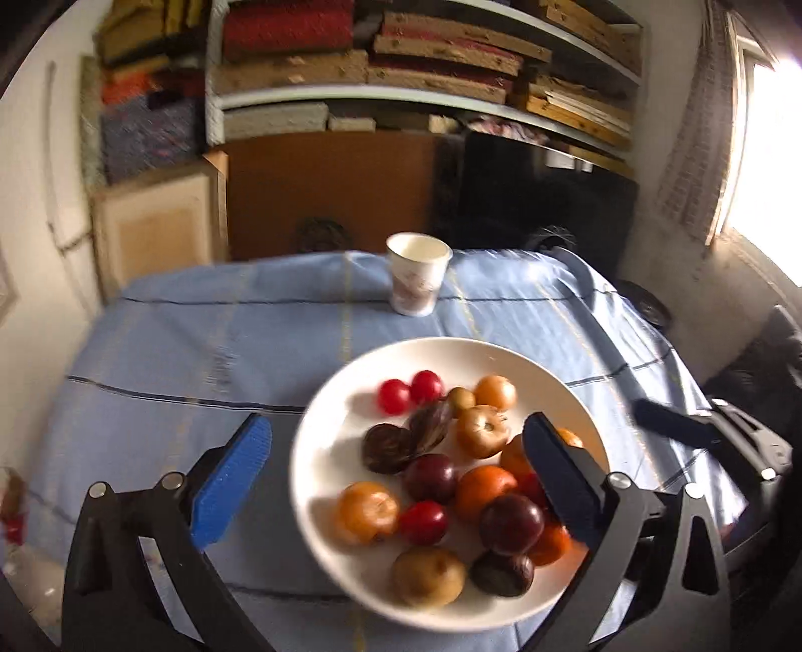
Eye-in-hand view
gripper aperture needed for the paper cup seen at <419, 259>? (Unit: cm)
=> Width-wise, the paper cup seen at <419, 259> comes in at 6.1 centimetres.
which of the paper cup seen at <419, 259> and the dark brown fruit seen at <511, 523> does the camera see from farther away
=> Between the paper cup seen at <419, 259> and the dark brown fruit seen at <511, 523>, the more distant from the lens is the paper cup.
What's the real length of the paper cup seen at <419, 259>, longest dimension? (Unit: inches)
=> The object referred to as the paper cup seen at <419, 259> is roughly 4.0 inches long.
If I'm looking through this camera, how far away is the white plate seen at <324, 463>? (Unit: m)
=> From the lens, the white plate seen at <324, 463> is about 0.206 metres away.
